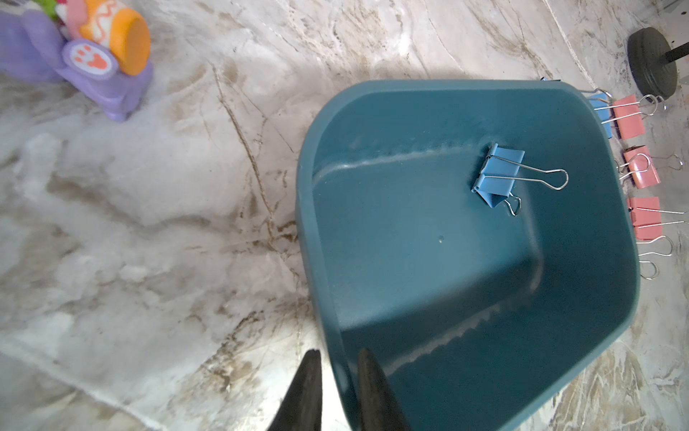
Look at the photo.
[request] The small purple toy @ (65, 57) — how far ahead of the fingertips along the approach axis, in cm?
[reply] ~4.7 centimetres
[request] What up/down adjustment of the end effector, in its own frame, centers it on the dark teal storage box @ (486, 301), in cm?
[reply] down 5.7 centimetres
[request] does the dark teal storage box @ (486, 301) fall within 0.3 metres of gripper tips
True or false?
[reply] true
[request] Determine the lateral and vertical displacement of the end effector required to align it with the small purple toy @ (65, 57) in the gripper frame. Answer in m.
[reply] left 0.105 metres / up 0.099 metres
